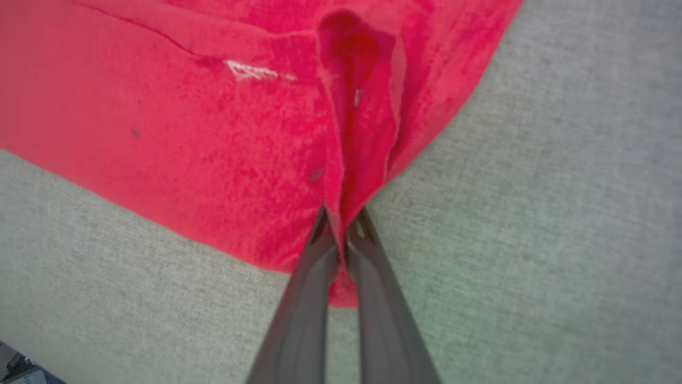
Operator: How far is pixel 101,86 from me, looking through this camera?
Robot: The depth of pixel 101,86 is 10.6cm.
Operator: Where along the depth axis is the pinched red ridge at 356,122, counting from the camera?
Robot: Measured from the camera, the pinched red ridge at 356,122 is 9.2cm away.
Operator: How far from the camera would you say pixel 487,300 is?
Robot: From where the picture was taken, pixel 487,300 is about 9.5cm away.
